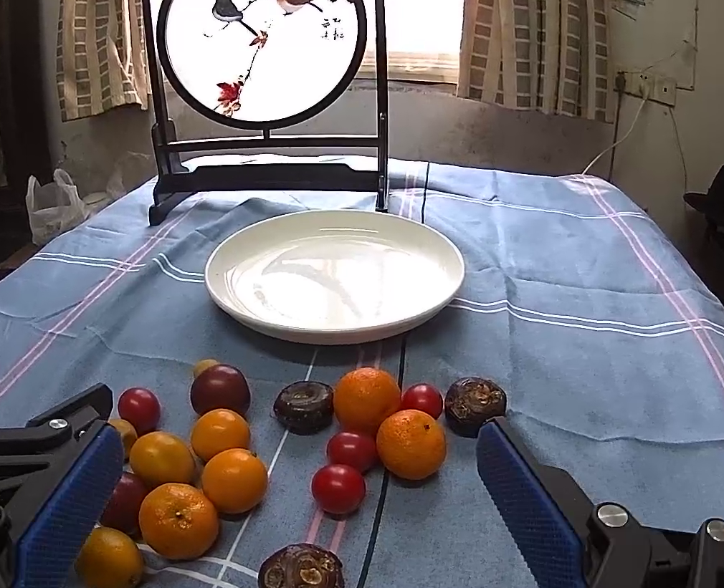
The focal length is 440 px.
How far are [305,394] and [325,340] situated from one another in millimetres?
60

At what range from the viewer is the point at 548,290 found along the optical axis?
45.5 centimetres

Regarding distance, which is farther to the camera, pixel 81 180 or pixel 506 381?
pixel 81 180

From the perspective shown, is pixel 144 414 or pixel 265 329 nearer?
pixel 144 414

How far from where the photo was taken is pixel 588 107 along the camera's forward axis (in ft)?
3.15

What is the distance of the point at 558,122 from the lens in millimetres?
1136

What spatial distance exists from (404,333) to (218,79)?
1.489 ft

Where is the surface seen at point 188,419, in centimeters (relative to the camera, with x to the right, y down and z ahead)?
(-12.2, 9.0, 28.9)

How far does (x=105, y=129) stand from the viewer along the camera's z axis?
52.30 inches

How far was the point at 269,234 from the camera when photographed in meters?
0.51

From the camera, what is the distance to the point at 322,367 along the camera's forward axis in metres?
0.35

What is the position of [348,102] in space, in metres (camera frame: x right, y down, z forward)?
(-0.027, -0.568, 1.223)

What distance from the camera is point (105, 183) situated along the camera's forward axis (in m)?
1.38

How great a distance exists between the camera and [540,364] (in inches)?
13.73

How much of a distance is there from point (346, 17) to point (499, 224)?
357 millimetres

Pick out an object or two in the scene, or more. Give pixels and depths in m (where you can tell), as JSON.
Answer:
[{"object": "bird painting", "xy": [264, 49], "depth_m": 0.540}, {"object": "empty white plate", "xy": [335, 317]}, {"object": "dark cable", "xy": [372, 542]}]

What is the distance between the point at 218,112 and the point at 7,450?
1.929ft

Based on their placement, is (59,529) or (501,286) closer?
(59,529)
